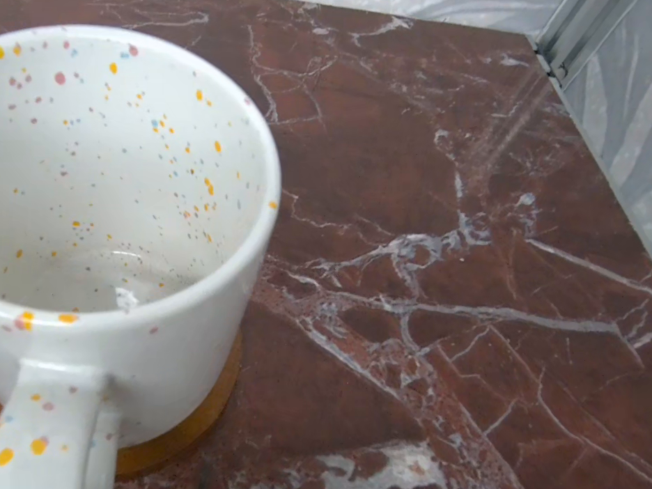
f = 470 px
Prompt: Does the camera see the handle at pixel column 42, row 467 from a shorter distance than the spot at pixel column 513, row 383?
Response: yes

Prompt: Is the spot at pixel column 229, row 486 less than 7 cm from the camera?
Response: no

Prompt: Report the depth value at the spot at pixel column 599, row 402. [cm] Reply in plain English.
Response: The camera sees the spot at pixel column 599, row 402 at a depth of 25 cm.

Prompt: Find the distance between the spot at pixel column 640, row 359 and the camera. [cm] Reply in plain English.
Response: The spot at pixel column 640, row 359 appears at a camera distance of 27 cm.

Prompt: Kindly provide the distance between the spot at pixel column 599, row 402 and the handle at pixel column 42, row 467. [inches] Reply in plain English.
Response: As the crow flies, the spot at pixel column 599, row 402 to the handle at pixel column 42, row 467 is 10 in.

